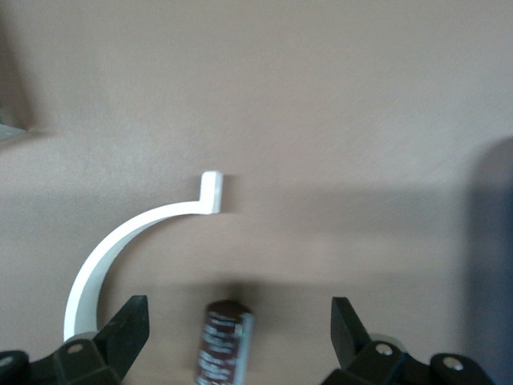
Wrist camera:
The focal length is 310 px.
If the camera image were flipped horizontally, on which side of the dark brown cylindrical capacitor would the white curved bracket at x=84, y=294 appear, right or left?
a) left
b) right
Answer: b
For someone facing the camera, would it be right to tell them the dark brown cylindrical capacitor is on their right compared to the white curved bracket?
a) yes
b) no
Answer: b
